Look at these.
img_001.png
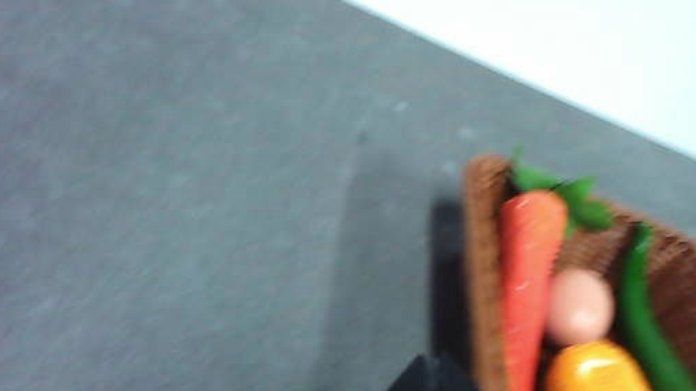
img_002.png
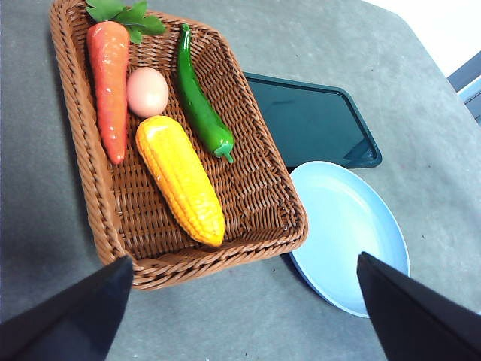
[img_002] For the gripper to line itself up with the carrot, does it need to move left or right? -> left
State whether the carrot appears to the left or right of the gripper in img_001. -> right
